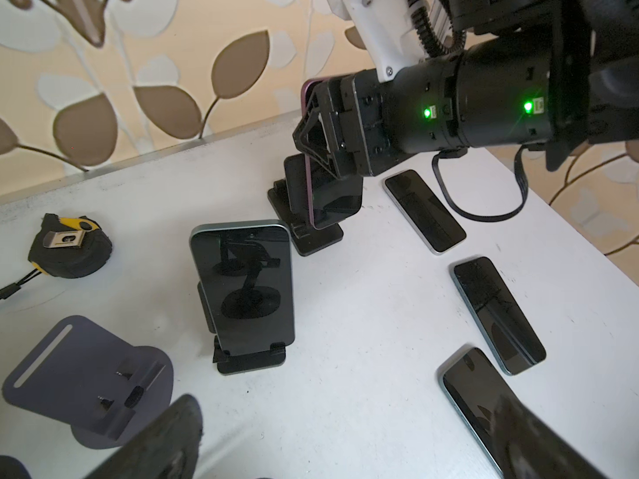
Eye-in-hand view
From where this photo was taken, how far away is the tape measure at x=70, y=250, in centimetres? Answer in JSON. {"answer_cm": 34.1}
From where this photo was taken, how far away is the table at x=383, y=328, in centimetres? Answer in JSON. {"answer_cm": 35.7}
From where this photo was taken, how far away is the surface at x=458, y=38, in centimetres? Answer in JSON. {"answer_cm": 17.9}
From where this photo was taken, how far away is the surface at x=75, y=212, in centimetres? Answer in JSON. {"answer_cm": 40.1}
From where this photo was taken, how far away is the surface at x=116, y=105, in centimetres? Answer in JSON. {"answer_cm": 42.0}
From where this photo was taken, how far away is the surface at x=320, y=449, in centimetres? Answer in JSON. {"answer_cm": 29.0}
